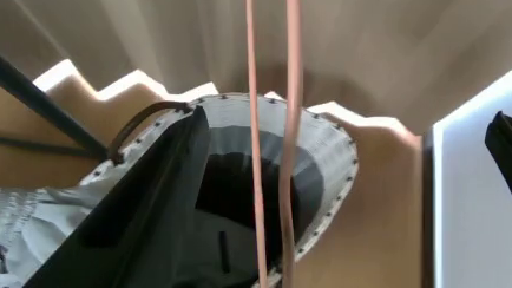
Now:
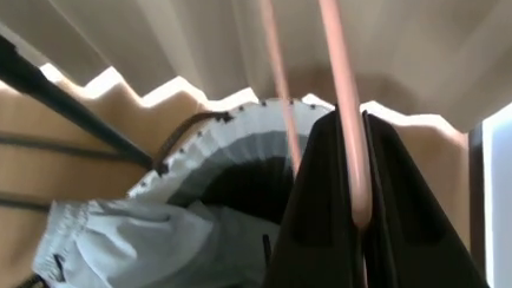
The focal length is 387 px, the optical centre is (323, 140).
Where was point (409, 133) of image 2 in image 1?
[366, 135]
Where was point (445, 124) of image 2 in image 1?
[400, 126]
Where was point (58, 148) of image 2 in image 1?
[3, 140]
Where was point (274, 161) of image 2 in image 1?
[232, 157]
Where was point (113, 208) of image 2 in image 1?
[64, 197]
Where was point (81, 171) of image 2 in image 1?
[29, 165]
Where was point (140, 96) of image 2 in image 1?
[96, 90]
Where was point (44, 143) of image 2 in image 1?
out of view
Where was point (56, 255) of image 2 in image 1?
out of view
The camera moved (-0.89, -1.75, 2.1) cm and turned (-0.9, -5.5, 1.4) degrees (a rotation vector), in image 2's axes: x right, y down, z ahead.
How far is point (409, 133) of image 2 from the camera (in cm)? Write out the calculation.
Same point in image 1: (366, 135)
Lens distortion: small
Corrected for the turn = (366, 135) rotated by (0.9, 5.5, -1.4) degrees = (404, 127)
Parallax in y = 127 − 133 = -6 px, too small to triangulate
Depth ≈ 110.0 cm
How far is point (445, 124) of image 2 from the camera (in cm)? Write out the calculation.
Same point in image 1: (400, 126)
Lens distortion: small
Corrected for the turn = (400, 126) rotated by (0.9, 5.5, -1.4) degrees = (439, 117)
Parallax in y = 117 − 124 = -7 px, too small to triangulate
Depth ≈ 111.8 cm
